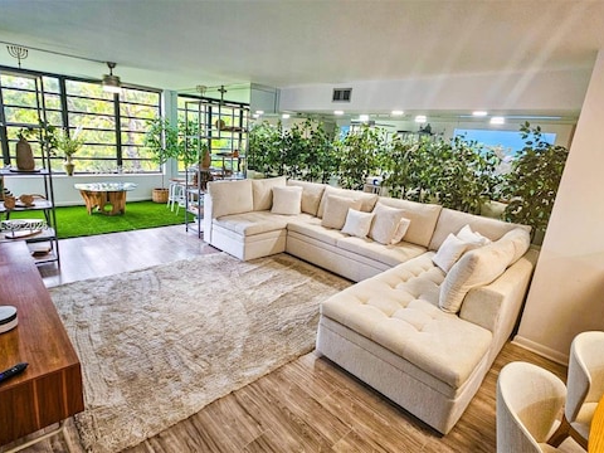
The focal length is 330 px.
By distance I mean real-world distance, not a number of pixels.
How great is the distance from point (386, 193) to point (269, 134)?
2.39 meters

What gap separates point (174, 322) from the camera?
2.82m

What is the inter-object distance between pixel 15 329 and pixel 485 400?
9.51 ft

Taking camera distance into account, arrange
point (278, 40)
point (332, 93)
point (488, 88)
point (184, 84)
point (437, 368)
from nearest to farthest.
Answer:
point (437, 368) → point (278, 40) → point (488, 88) → point (332, 93) → point (184, 84)

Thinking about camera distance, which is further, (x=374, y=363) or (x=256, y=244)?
(x=256, y=244)

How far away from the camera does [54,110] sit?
6.06m

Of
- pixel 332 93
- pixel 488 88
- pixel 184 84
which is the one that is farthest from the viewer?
pixel 184 84

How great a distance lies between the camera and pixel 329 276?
4.09 metres

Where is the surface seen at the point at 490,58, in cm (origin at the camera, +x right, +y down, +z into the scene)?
(172, -154, 312)

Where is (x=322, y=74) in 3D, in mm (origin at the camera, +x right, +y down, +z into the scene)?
(271, -2056, 4510)

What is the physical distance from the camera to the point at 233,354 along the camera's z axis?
98.8 inches

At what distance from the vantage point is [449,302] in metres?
2.41

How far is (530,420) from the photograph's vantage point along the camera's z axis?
1.30m

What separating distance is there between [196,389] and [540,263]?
9.72 ft

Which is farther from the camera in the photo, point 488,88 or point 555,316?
point 488,88

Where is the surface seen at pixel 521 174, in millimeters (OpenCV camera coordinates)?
(2222, -531, 3463)

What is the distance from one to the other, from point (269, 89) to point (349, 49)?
2935mm

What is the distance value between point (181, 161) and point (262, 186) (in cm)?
376

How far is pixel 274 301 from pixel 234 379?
1.14 metres

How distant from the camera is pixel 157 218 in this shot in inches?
237

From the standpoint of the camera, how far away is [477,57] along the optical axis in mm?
3111

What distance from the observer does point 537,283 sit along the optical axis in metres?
2.98

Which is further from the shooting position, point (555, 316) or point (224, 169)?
point (224, 169)
